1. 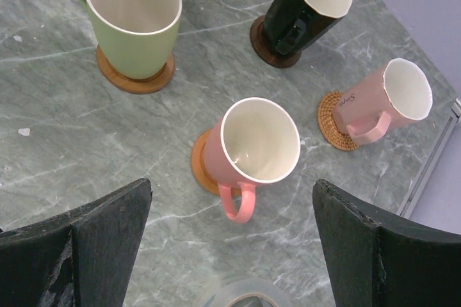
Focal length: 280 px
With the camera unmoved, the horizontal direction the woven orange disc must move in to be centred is left.
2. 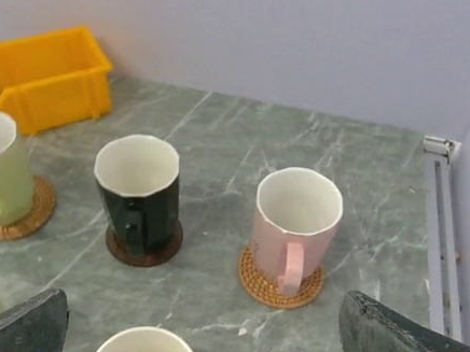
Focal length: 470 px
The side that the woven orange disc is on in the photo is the left.
